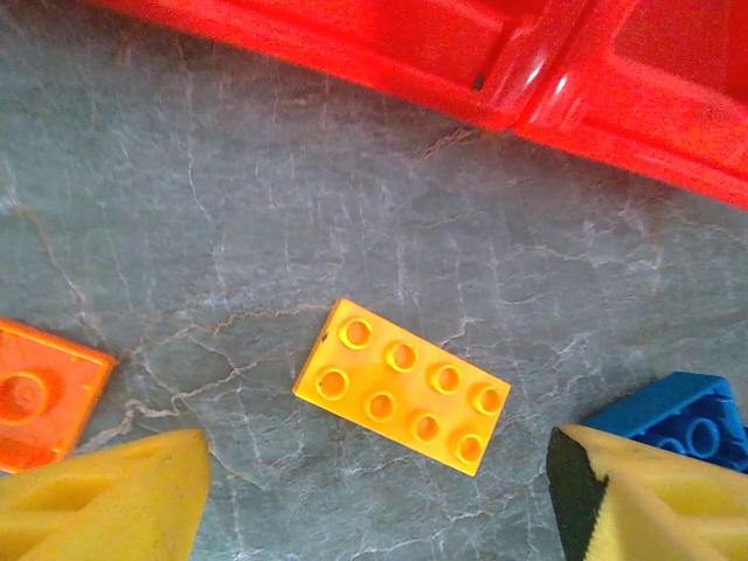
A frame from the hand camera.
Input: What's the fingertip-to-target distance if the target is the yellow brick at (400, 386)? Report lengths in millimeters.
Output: That's about 47 mm.
